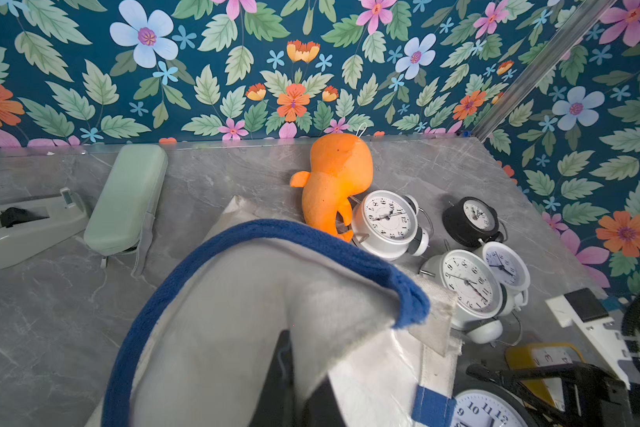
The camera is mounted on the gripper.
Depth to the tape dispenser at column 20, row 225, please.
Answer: From the viewpoint of this photo, the tape dispenser at column 20, row 225 is 0.334 m away.
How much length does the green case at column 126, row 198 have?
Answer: The actual length of the green case at column 126, row 198 is close to 0.169 m.
